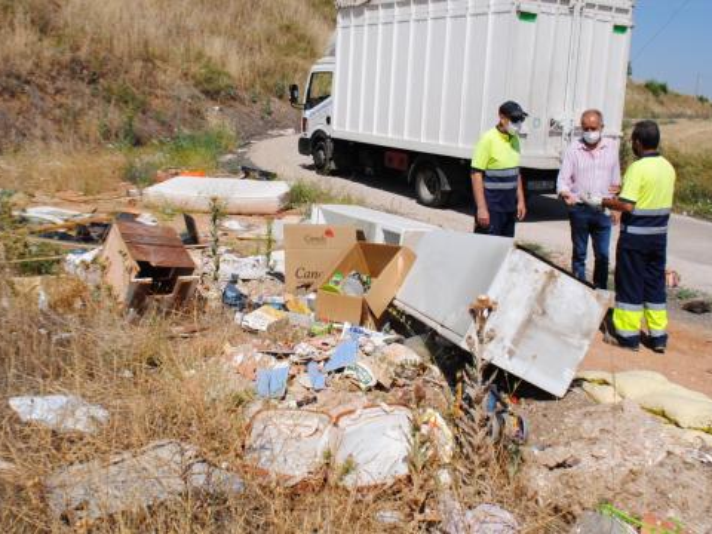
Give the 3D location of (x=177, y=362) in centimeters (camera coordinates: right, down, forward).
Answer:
(-99, 53, 424)

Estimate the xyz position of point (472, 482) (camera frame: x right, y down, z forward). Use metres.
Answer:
(0.50, 0.93, 3.35)

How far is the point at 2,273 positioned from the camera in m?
4.75

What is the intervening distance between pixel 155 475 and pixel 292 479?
0.60 m

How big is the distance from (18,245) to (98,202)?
5.39 metres

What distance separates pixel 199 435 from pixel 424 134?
923cm

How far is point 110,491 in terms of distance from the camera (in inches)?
120

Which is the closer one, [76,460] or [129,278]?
[76,460]

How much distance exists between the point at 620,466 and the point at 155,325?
2783 millimetres

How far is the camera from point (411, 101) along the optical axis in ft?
40.7

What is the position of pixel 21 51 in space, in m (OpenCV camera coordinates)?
(-7.96, -5.14, 18.13)

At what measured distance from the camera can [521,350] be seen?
439 cm

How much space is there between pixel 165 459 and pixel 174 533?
1.76ft

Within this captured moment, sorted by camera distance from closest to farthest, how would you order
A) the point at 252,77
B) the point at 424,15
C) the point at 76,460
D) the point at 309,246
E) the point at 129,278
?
the point at 76,460 → the point at 129,278 → the point at 309,246 → the point at 424,15 → the point at 252,77

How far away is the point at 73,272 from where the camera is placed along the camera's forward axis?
224 inches

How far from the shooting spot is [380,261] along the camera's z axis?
6.13 m

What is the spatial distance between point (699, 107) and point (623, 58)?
43.2m

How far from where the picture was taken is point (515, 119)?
254 inches

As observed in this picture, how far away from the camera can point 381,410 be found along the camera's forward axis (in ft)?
13.1

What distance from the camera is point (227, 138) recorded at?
1836 centimetres

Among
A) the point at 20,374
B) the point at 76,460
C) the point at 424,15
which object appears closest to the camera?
the point at 76,460

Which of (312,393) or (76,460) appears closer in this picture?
(76,460)

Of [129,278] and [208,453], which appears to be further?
[129,278]
